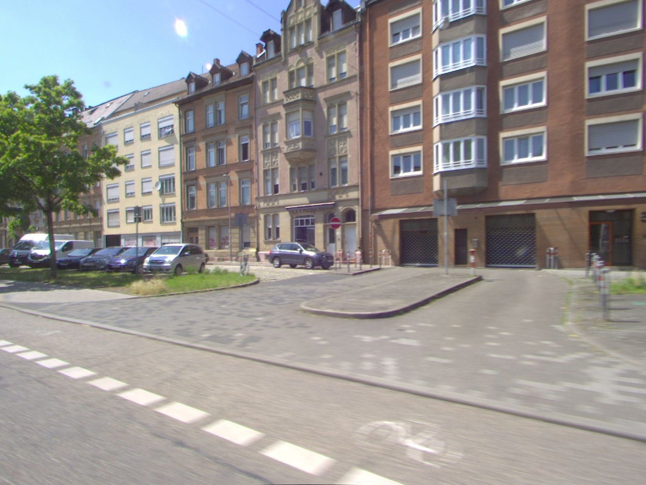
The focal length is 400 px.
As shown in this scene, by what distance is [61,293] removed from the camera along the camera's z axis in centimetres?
1282

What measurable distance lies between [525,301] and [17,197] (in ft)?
70.2

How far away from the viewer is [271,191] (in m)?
31.9

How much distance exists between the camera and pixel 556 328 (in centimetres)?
723

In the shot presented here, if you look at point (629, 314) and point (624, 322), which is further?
point (629, 314)

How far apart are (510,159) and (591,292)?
493 inches

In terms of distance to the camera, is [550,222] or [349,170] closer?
[550,222]

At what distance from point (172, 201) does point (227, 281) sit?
1020 inches

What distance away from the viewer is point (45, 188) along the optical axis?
54.8ft

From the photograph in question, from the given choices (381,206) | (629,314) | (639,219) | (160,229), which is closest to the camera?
(629,314)

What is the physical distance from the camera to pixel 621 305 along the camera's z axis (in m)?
9.23

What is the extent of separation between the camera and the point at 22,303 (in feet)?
35.6

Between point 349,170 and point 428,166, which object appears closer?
point 428,166

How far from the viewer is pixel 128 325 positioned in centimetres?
799

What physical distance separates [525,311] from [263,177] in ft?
85.2

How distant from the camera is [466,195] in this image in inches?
905

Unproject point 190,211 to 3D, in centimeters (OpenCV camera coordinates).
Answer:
(-1258, -283, 3713)

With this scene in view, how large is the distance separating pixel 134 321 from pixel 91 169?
36.1 feet

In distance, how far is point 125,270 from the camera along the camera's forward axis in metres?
19.6

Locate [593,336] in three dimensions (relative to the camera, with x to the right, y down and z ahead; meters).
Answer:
(4.38, 1.47, 6.62)

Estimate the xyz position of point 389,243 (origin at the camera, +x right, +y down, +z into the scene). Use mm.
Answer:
(4249, 84, 25860)

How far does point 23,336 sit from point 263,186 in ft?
86.6

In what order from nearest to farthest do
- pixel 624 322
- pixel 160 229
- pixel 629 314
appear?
1. pixel 624 322
2. pixel 629 314
3. pixel 160 229
